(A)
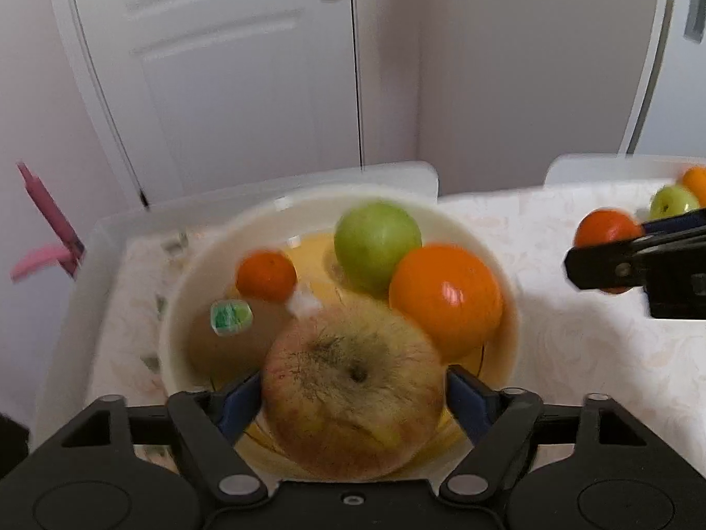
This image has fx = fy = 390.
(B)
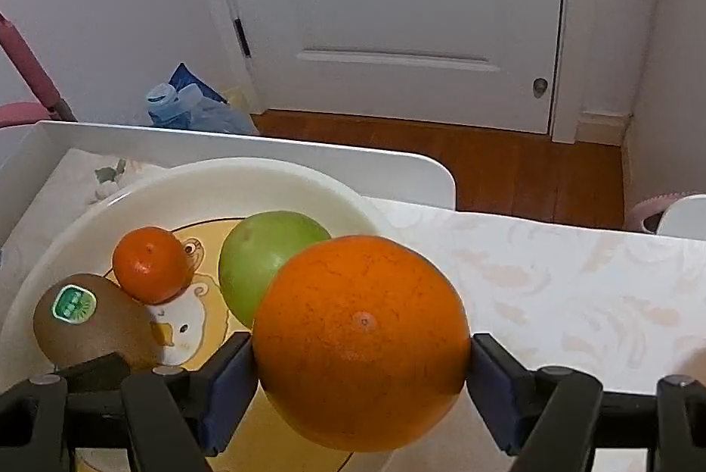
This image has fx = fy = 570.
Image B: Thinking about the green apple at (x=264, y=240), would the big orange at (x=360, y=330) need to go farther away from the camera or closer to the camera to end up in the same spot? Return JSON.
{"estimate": "farther"}
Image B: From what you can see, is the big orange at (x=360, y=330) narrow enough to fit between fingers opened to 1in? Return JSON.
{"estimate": false}
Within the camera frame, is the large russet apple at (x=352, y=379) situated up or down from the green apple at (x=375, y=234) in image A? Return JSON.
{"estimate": "down"}
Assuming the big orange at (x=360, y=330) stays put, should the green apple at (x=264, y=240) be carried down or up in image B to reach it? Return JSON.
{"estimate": "down"}
